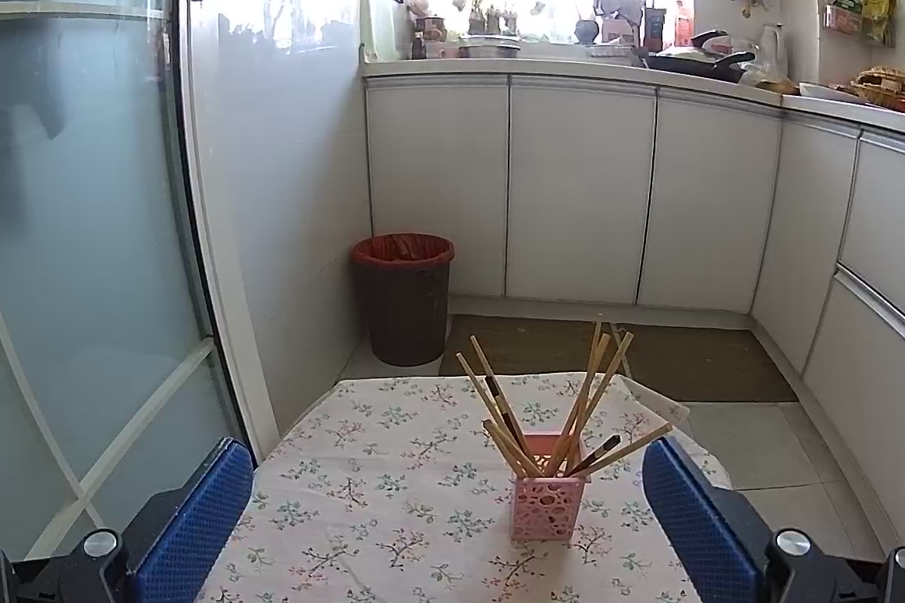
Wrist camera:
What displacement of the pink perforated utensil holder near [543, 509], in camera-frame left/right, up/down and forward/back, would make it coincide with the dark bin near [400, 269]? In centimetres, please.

left 21.1, then up 29.7, then forward 67.4

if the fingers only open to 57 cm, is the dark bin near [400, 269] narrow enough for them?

yep

